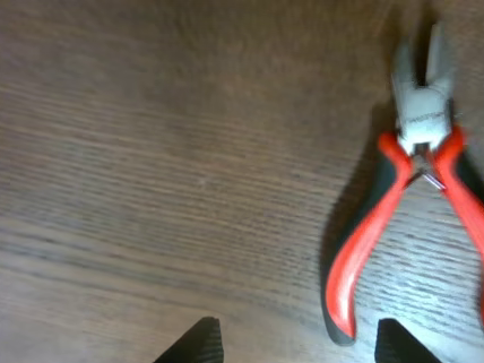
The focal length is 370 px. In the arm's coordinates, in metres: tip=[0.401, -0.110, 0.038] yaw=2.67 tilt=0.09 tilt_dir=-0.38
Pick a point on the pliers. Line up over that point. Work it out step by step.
Pliers: pixel (429, 137)
Going straight down, the gripper lands at: (308, 242)
Gap right in the image ≈ 0.035 m
Gap up in the image ≈ 0.045 m
Image right, in the arm's axes = (cos(yaw), sin(yaw)) = (cos(2.67), sin(2.67)) = (-0.891, 0.454)
Image up, in the arm's axes = (-sin(yaw), cos(yaw)) = (-0.454, -0.891)
Move = gap right × image right + gap up × image up = 0.035 × (-0.891, 0.454) + 0.045 × (-0.454, -0.891) = (-0.052, -0.024) m
New position = tip + move = (0.401, -0.110) + (-0.052, -0.024) = (0.349, -0.134) m
Distance to move = √((-0.052)² + (-0.024)²) = 0.057 m
Lined up before the move (within 0.02 m)? 0.057 ≥ 0.02, so no
